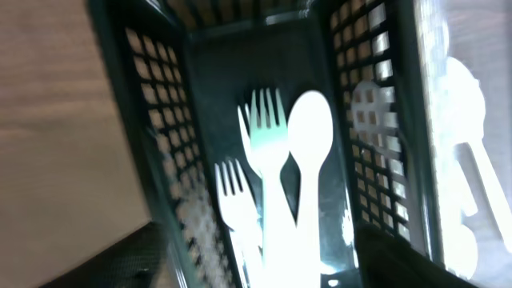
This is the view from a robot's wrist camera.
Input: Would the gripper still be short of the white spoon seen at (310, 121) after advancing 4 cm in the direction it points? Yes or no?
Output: Yes
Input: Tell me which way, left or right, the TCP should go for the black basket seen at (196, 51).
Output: left
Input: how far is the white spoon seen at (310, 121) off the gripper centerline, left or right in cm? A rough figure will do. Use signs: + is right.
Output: 4
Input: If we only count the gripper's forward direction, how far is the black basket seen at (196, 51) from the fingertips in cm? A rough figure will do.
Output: 12
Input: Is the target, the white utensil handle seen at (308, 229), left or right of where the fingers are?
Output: right
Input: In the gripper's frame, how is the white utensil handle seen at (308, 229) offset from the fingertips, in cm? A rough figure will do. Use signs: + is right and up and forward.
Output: [4, -7, 8]
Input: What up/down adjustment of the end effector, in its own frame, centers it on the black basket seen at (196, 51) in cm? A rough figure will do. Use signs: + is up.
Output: 5
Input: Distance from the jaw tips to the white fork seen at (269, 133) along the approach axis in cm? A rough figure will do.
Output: 10
